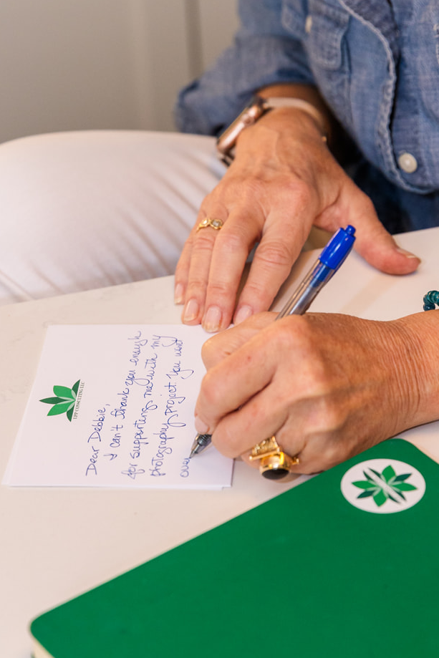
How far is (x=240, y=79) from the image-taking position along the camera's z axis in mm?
1424

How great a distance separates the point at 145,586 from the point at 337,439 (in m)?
0.19

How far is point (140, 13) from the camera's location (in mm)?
1943

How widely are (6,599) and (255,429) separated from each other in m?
0.20

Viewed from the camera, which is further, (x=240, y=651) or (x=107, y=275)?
(x=107, y=275)

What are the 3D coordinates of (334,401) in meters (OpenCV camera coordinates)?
(0.08, 0.05, 0.69)

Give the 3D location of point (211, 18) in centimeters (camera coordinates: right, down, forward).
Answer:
(-2, -65, 205)

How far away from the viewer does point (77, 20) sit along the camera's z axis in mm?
1868

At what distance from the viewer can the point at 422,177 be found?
3.79 ft

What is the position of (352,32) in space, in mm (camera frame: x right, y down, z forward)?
(161, -358, 1177)

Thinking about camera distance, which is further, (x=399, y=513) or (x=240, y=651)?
(x=399, y=513)

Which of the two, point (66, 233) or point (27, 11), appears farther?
point (27, 11)

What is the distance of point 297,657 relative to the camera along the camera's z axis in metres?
0.53

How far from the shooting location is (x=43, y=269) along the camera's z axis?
1124 mm

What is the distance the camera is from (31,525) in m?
0.66

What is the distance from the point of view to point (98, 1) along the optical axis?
1875 mm

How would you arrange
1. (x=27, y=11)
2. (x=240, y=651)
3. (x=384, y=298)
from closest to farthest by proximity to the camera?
(x=240, y=651) < (x=384, y=298) < (x=27, y=11)

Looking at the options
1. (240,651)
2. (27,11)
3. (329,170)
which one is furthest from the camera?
(27,11)

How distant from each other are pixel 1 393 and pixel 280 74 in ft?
2.52

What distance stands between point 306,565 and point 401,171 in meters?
0.70

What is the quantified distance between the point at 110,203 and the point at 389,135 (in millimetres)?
342

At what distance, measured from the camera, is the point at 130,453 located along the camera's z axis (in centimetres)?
73

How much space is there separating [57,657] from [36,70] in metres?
1.51
